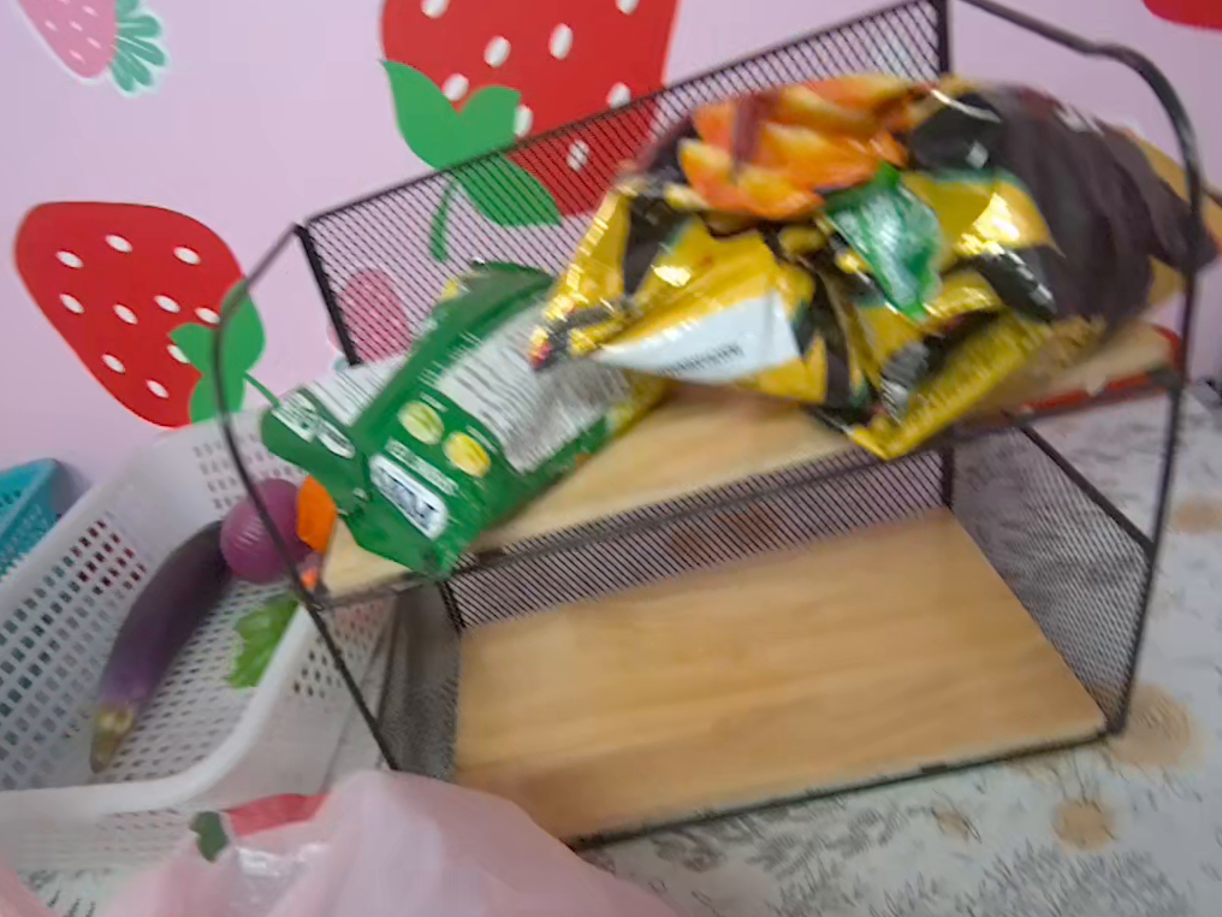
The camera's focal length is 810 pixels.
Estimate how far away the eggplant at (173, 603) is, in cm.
56.2
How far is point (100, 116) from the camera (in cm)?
52.8
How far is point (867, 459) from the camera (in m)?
0.26
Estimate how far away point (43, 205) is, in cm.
57.0
